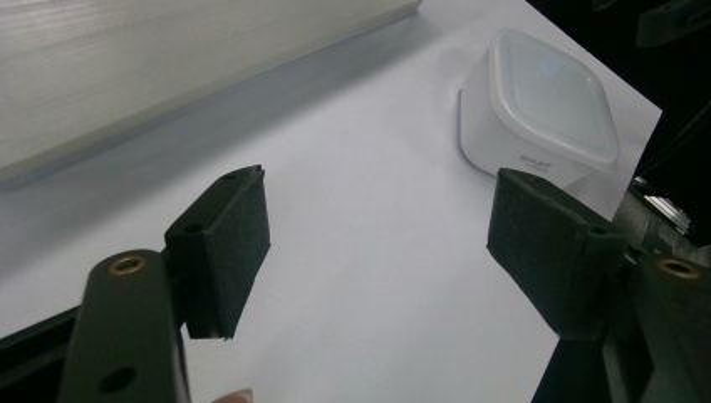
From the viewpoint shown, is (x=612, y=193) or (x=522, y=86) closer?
(x=522, y=86)

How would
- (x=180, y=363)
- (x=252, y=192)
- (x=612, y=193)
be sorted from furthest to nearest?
(x=612, y=193), (x=252, y=192), (x=180, y=363)

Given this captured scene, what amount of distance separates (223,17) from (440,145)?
7.92 inches

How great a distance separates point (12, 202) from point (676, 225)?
215.8cm

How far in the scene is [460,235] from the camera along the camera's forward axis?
0.273 meters

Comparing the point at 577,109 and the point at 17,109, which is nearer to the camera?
the point at 17,109

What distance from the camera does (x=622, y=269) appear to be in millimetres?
74

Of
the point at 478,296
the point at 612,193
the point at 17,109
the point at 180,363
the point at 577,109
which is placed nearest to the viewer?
the point at 180,363

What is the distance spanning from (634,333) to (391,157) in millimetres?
230

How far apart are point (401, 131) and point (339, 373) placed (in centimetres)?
19.2

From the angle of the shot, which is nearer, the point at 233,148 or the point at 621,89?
the point at 233,148

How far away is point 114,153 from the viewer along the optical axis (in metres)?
0.214

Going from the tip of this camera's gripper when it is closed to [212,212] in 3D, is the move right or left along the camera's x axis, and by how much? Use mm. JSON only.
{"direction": "left", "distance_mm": 36}

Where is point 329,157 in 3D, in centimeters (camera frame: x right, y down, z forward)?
(-1.9, -3.3, 26.8)

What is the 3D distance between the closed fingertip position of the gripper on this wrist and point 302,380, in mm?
132

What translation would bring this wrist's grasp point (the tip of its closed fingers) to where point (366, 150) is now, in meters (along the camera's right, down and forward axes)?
(0.004, -0.035, 0.175)

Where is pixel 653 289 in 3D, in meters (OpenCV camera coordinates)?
(0.051, 0.015, 0.062)

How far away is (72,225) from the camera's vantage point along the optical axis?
0.619ft

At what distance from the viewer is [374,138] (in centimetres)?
29.1

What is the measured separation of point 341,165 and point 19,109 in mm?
187

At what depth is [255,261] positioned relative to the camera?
0.323 feet

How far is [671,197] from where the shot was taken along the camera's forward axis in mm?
1557

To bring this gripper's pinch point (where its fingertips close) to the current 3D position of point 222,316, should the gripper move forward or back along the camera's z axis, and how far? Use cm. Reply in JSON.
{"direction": "back", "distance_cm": 2.9}

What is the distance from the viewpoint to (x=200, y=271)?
7.5 cm

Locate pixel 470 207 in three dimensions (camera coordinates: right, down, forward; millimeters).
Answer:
(92, 4, 290)

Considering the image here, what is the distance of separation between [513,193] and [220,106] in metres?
0.219

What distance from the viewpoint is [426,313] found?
0.764ft
